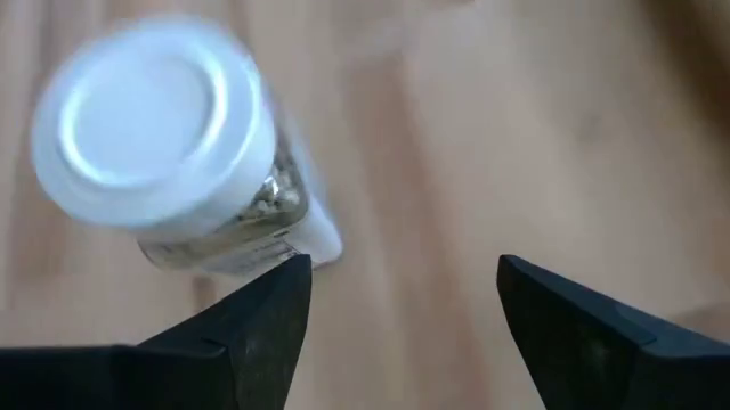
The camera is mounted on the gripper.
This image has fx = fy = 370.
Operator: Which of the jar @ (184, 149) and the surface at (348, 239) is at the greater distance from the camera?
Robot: The surface at (348, 239)
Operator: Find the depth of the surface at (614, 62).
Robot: 0.184 m
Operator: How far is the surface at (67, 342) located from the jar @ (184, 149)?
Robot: 0.152 m
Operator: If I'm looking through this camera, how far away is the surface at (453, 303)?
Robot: 0.156 m
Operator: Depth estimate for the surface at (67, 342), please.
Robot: 0.161 m
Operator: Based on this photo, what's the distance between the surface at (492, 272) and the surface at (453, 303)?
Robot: 0.022 m
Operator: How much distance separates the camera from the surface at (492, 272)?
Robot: 0.159 m
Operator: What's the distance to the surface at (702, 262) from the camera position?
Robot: 0.154 m
